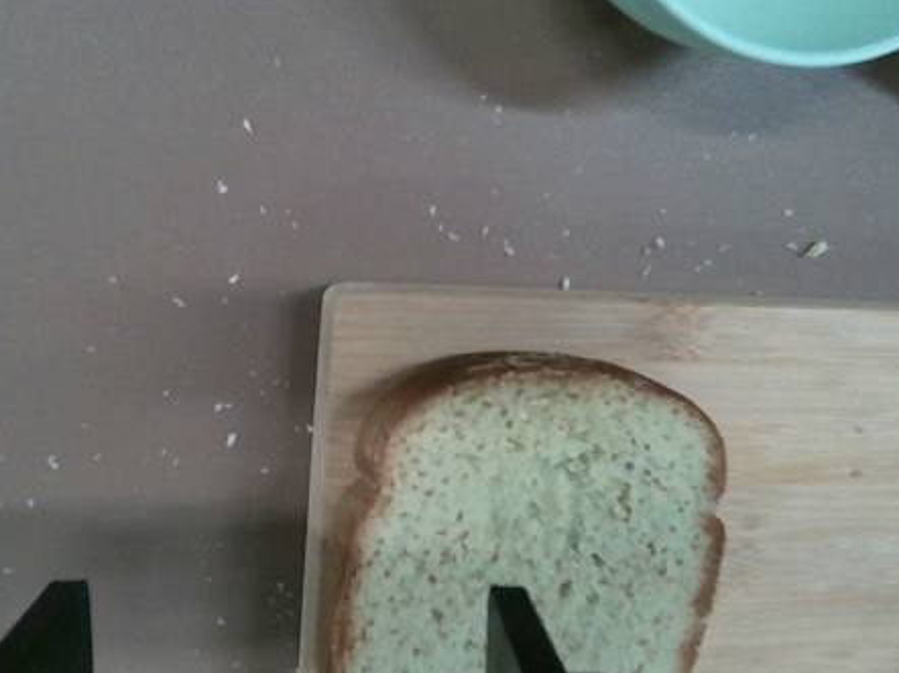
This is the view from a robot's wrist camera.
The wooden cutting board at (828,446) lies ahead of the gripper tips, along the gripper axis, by 7.4cm.
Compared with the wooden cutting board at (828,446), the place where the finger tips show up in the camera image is lower.
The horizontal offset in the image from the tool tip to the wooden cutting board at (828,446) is 15.8cm to the right.
